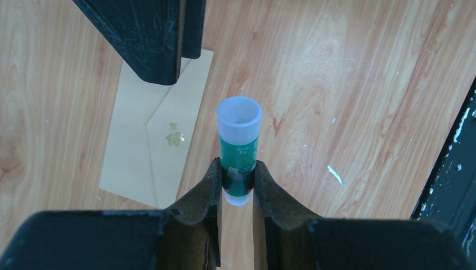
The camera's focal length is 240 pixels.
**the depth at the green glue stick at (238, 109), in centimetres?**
10.3

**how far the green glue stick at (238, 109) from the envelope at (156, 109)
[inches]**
9.3

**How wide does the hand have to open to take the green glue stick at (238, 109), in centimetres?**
1.7

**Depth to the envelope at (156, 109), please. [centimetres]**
31.1

